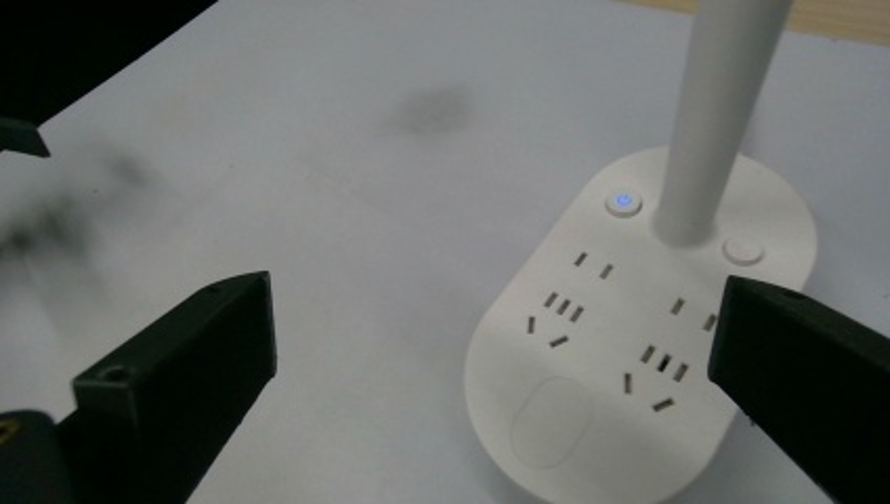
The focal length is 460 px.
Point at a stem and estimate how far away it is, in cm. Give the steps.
Pixel: (721, 116)
Endpoints: (679, 105), (746, 127)
Span in the image = √((746 - 679)² + (127 - 105)²) = 71 px
Real span ≈ 2.2 cm
Depth = focal length · real span / span in the image = 460 · 2.2 / 71 = 14.3 cm
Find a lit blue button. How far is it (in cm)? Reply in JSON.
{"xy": [624, 200], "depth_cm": 21.1}
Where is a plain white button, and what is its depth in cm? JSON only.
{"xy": [746, 250], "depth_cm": 18.2}
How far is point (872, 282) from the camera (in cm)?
19.3
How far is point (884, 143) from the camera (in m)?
0.223
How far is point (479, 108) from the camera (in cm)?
31.8
